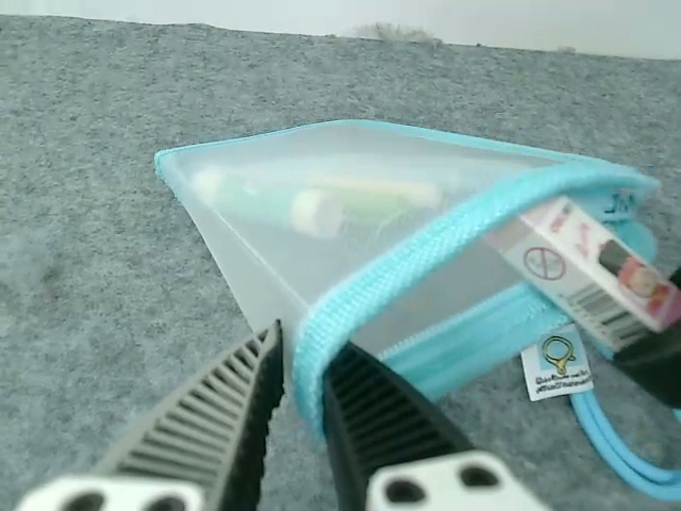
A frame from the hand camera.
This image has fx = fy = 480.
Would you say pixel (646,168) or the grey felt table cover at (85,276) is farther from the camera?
pixel (646,168)
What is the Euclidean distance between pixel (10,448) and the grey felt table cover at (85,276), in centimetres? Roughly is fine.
about 8 cm
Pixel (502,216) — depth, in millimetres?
about 113 mm
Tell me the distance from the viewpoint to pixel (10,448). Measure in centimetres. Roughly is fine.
about 19 cm
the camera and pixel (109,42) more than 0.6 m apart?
no
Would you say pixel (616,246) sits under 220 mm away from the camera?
yes
